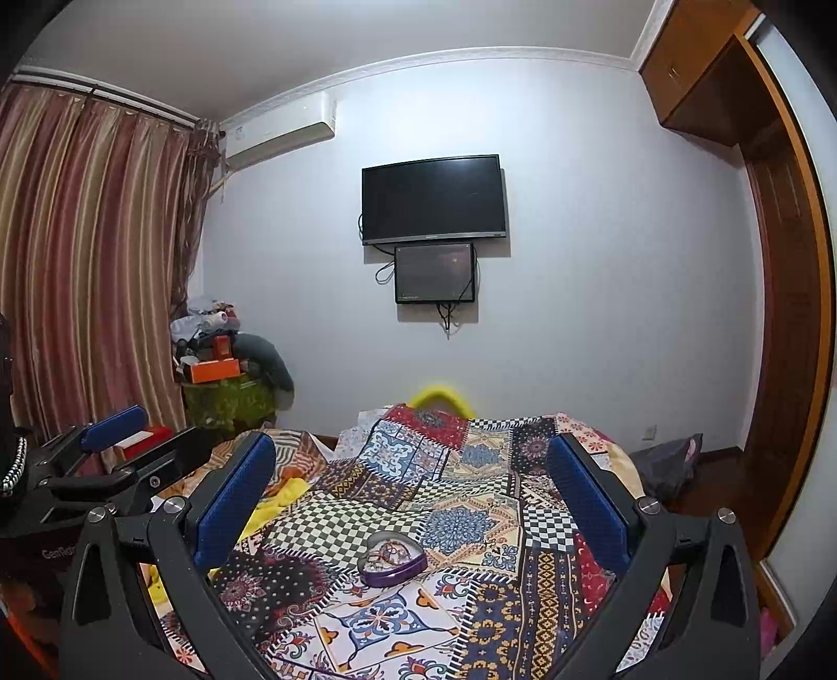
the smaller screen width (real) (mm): 387
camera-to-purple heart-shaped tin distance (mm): 400
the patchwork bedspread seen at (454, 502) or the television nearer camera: patchwork bedspread
